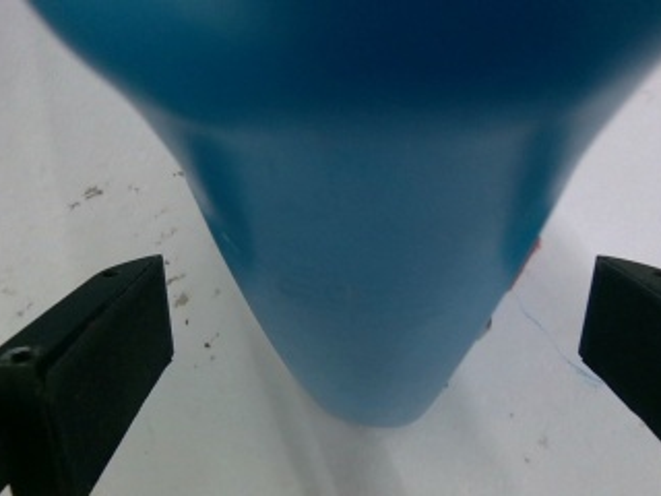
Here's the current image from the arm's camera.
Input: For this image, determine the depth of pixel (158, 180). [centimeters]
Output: That's 21.0 centimeters.
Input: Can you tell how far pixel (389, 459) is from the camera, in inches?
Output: It's 5.9 inches away.
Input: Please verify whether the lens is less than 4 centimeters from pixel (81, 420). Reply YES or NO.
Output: NO
